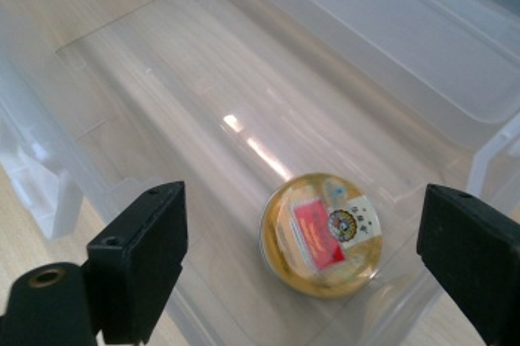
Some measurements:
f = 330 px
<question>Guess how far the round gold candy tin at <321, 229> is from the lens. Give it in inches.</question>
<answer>~7 inches</answer>
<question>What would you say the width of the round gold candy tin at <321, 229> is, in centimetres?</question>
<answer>~7 centimetres</answer>
